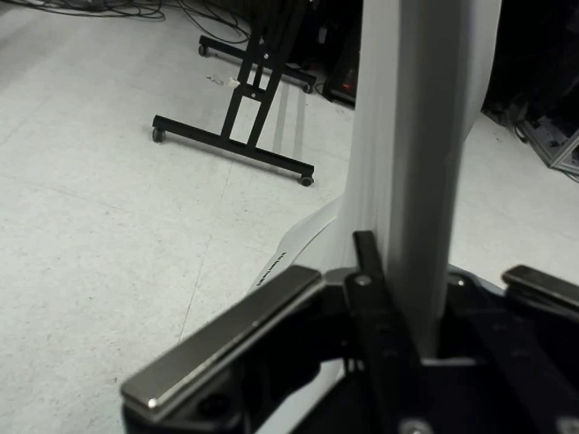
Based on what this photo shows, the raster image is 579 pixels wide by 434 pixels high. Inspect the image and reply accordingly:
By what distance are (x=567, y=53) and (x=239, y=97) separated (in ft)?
6.502

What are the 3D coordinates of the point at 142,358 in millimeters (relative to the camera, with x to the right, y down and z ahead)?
(-308, 297, 945)

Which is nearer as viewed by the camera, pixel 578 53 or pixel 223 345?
pixel 223 345

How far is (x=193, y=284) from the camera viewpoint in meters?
1.117

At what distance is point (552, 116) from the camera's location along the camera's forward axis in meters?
2.550

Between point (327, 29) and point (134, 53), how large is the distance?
0.886 metres

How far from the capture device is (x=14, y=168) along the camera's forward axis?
1191 millimetres

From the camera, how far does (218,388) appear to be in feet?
0.299

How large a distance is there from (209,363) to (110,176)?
1297 millimetres

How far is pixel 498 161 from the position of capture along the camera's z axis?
2.244 metres

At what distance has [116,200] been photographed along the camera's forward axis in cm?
122.5

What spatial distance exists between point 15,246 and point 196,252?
0.403 meters

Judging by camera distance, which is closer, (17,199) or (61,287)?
(61,287)

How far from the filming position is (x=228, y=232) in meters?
1.274

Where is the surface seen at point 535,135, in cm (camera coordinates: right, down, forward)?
(142.5, -47.1, 249.8)

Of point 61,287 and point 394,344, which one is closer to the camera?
point 394,344

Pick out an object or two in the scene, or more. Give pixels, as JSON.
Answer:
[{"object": "backrest", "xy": [423, 151]}]

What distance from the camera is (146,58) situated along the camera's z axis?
1785 mm
